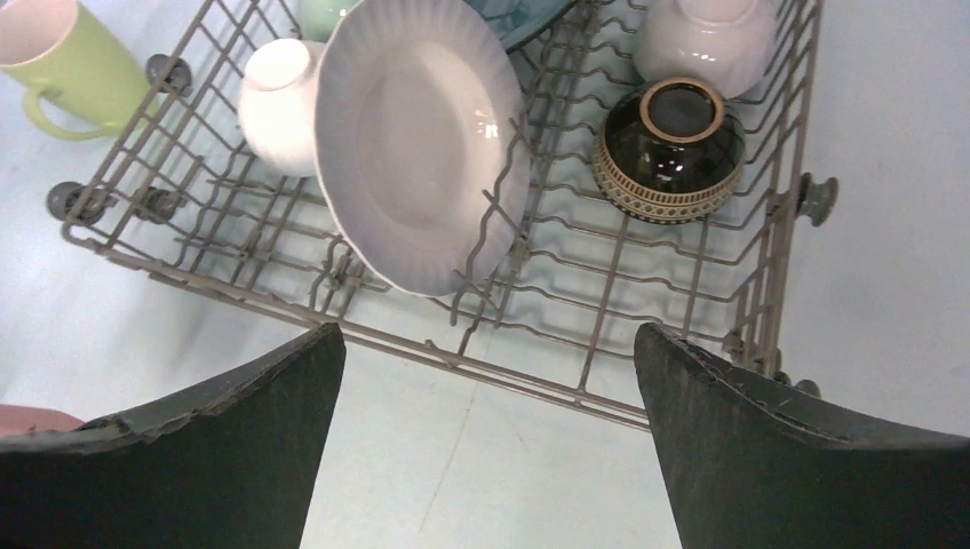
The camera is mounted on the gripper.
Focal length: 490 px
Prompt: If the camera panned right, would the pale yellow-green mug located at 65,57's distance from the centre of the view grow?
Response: yes

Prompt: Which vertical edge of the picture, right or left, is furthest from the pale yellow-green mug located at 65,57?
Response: right

